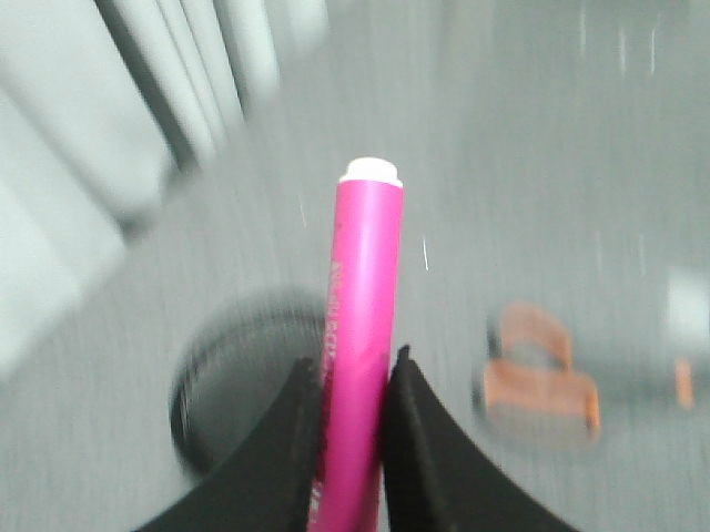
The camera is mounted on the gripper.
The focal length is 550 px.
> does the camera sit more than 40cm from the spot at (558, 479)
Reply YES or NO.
NO
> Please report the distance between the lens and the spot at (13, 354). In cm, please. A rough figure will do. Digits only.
38
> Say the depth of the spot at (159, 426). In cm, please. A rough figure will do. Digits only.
34
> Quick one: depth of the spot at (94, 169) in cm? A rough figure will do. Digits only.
44
